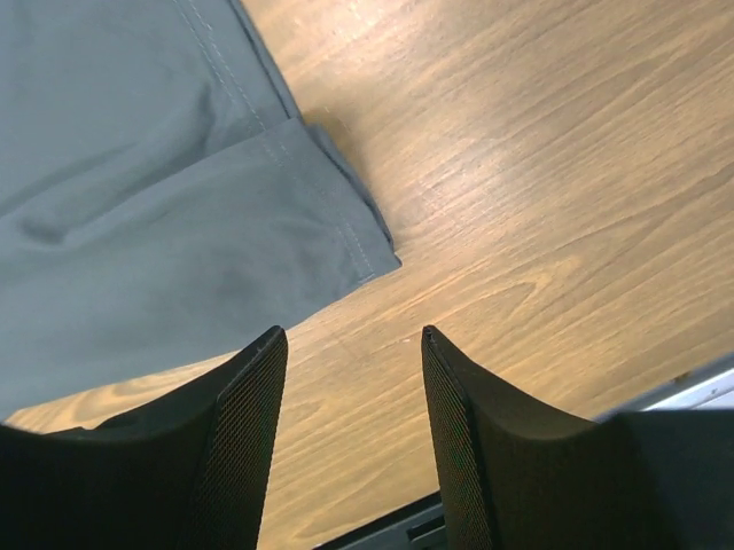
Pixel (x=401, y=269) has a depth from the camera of 25.7 centimetres.
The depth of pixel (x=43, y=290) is 24.9 centimetres.
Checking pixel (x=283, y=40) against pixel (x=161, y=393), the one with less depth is pixel (x=283, y=40).
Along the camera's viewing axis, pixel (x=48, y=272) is 24.5 centimetres out.
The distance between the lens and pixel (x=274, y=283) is 25.6 centimetres.
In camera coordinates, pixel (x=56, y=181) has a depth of 22.7 centimetres.
